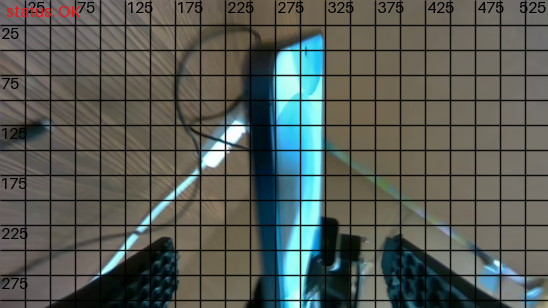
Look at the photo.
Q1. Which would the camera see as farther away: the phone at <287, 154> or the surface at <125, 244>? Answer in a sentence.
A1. It would be the surface at <125, 244>.

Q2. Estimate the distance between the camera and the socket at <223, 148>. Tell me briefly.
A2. Roughly 551mm.

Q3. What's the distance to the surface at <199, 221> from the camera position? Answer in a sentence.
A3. Its depth is about 748mm.

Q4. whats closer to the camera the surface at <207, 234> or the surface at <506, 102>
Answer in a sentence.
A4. It's the surface at <506, 102>.

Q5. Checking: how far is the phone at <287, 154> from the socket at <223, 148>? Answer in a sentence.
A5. My estimate is 479mm.

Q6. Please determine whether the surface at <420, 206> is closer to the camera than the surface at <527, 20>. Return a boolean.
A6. False

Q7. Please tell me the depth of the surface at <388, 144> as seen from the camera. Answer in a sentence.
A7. I'd say 703mm.

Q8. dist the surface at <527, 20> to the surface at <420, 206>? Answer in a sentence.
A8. That's roughly 657mm.

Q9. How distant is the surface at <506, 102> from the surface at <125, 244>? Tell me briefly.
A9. Straight line: 681mm.

